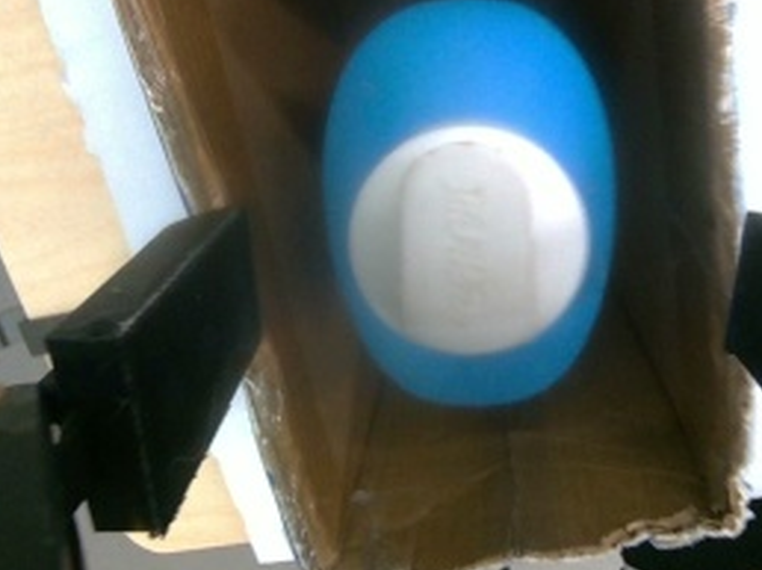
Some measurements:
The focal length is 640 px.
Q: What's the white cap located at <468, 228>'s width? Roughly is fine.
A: approx. 4 centimeters
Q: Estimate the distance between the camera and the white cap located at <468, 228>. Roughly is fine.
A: approx. 9 centimeters
